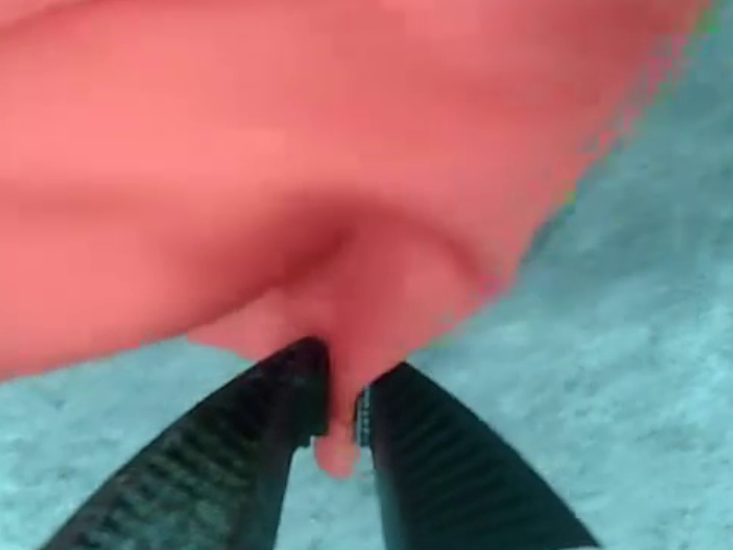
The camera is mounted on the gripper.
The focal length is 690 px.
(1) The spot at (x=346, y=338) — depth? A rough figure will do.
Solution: 12cm
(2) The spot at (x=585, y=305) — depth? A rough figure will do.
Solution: 12cm
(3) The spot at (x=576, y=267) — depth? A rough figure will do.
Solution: 12cm
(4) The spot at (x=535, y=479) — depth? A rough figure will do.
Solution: 10cm
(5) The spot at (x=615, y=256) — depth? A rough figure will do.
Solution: 12cm
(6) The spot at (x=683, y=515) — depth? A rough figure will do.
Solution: 16cm
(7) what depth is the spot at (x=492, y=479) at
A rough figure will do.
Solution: 10cm
